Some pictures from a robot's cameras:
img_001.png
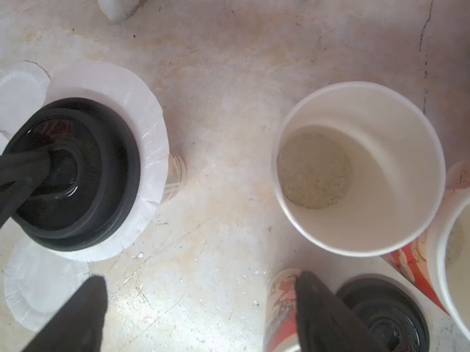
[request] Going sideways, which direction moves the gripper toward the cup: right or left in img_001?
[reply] Right.
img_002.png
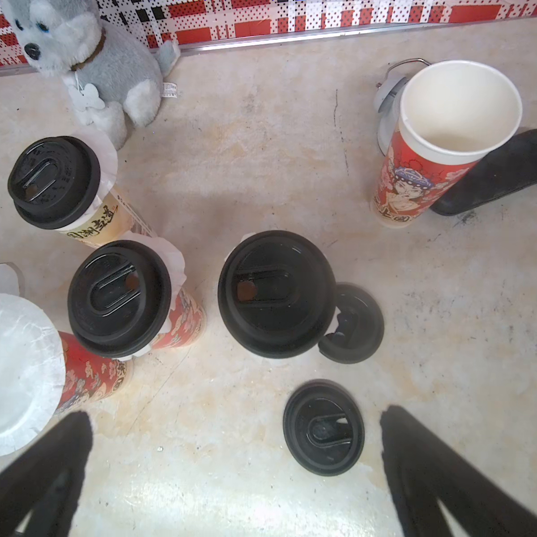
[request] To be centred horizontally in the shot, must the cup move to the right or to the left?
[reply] Right.
